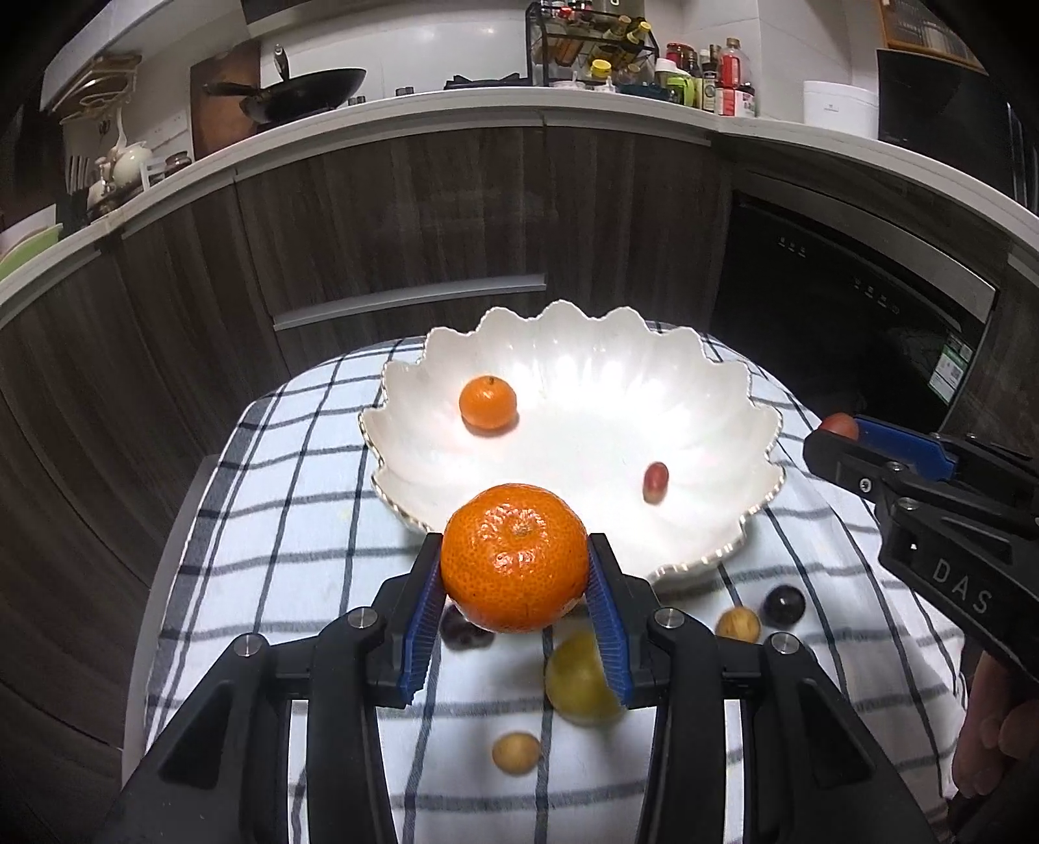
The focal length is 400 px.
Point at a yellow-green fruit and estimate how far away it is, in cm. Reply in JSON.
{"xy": [578, 682], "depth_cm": 14.8}
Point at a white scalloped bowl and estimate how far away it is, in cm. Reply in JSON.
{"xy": [682, 520], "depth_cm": 24.2}
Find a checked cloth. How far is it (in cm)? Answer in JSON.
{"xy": [293, 455], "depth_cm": 31.0}
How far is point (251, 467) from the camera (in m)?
0.30
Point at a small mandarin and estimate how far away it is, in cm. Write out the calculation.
Position in the image: (488, 403)
Edges: (459, 409), (517, 402)
Size in pixels = sqrt((517 - 459)**2 + (409 - 402)**2) = 58 px
Physical size ~ 4.5 cm
Distance from the camera = focal length * physical size / size in pixels = 400 * 4.5 / 58 = 31.0 cm
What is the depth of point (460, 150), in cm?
56.2
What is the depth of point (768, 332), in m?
0.65
